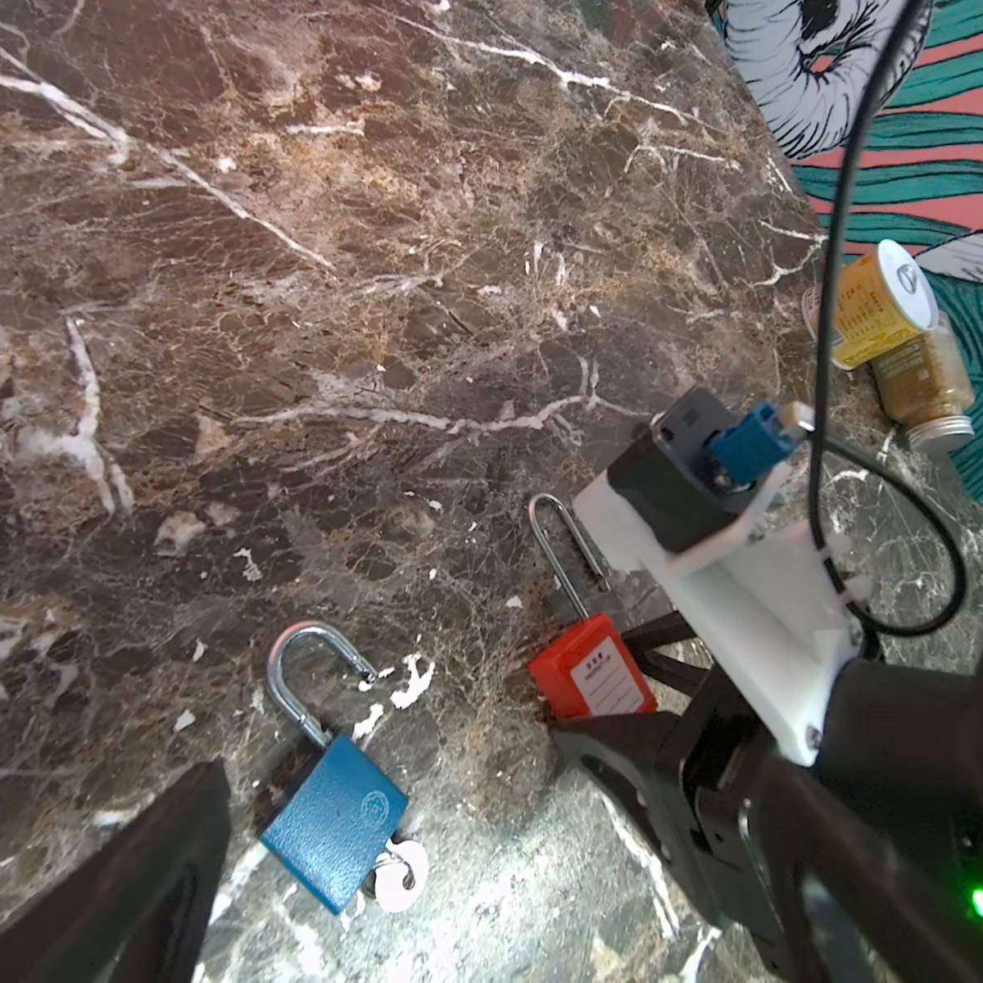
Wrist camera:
If the photo were rotated a quarter turn counterclockwise, would the blue padlock at pixel (332, 817) end up nearer the top or bottom?
[a] bottom
[b] top
Answer: [a] bottom
Pushing the blue padlock at pixel (332, 817) from its right side in the image, would it travel toward the edge or the middle of the photo?
[a] the edge
[b] the middle
Answer: [a] the edge
